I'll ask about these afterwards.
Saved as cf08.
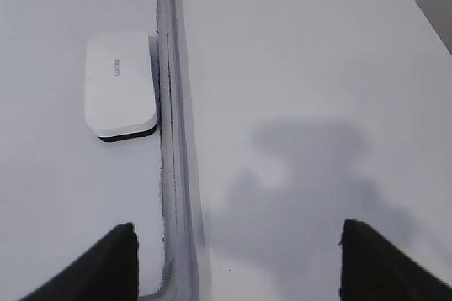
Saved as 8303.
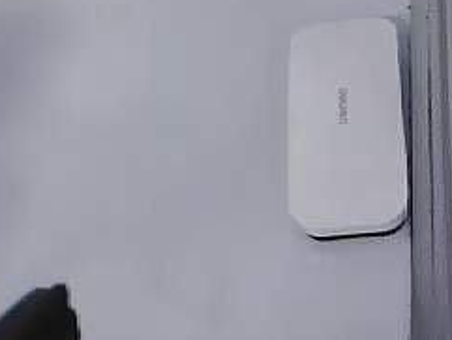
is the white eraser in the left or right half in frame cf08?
left
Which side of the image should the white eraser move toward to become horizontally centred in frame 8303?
left
